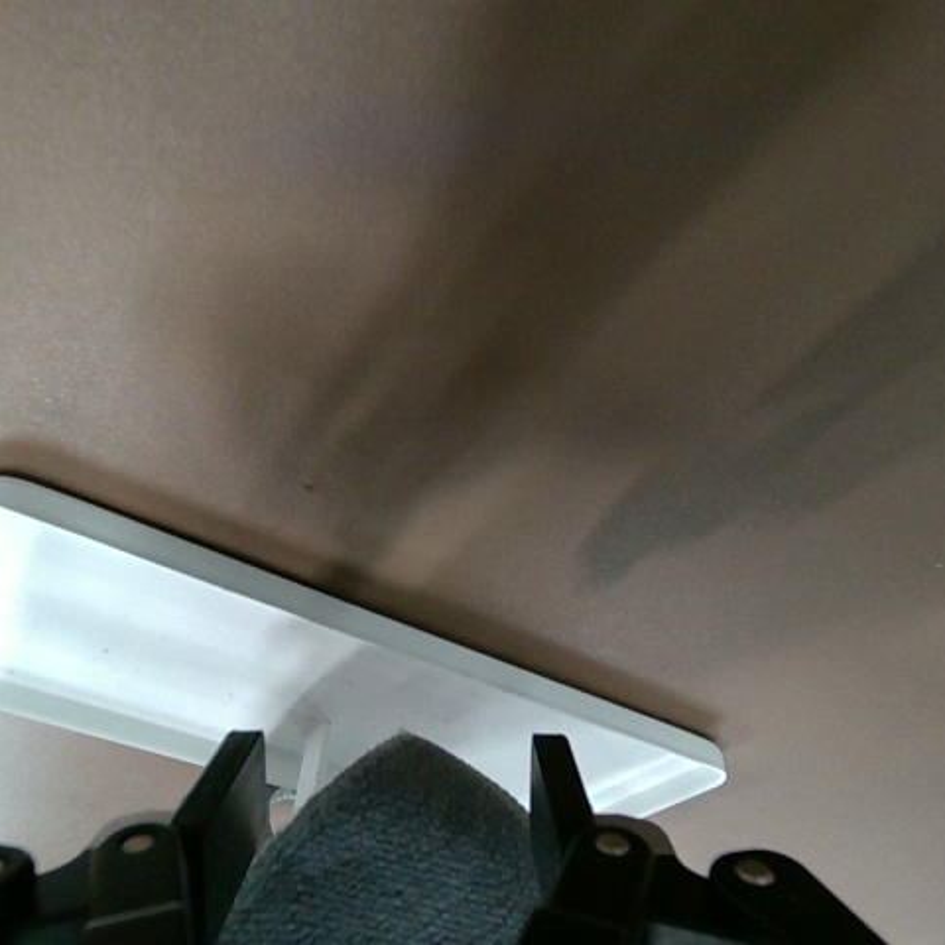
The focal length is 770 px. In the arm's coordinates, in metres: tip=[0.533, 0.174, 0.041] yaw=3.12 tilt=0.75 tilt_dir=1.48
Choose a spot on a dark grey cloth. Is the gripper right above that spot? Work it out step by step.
Dark grey cloth: pixel (382, 853)
Where the gripper would land: (397, 769)
Error right in the picture ≈ -0.002 m
Error up in the picture ≈ -0.006 m
Picture right, in the arm's axes = (cos(yaw), sin(yaw)) = (cos(3.12), sin(3.12)) = (-1.000, 0.022)
Picture up, in the arm's axes = (-sin(yaw), cos(yaw)) = (-0.022, -1.000)
Move = error right * picture right + error up * picture up = -0.002 * (-1.000, 0.022) + (-0.006) * (-0.022, -1.000) = (0.002, 0.006) m
Target = tip + move = (0.533, 0.174) + (0.002, 0.006) = (0.535, 0.180) m
Distance to move = sqrt(0.002^2 + 0.006^2) = 0.006 m
Lined up (within 0.02 m)? 0.006 < 0.02, so yes
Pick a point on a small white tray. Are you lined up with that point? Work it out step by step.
Small white tray: pixel (107, 630)
Where the gripper would land: (397, 769)
Error right in the picture ≈ -0.088 m
Error up in the picture ≈ -0.022 m (measured in the arm's xy plane; from this camera angle, the point appears above the landing spot)
Picture right, in the arm's axes = (cos(yaw), sin(yaw)) = (cos(3.12), sin(3.12)) = (-1.000, 0.022)
Picture up, in the arm's axes = (-sin(yaw), cos(yaw)) = (-0.022, -1.000)
Move = error right * picture right + error up * picture up = -0.088 * (-1.000, 0.022) + (-0.022) * (-0.022, -1.000) = (0.088, 0.020) m
Target = tip + move = (0.533, 0.174) + (0.088, 0.020) = (0.621, 0.194) m
Distance to move = sqrt(0.088^2 + 0.020^2) = 0.090 m
Lined up (within 0.02 m)? 0.090 >= 0.02, so no
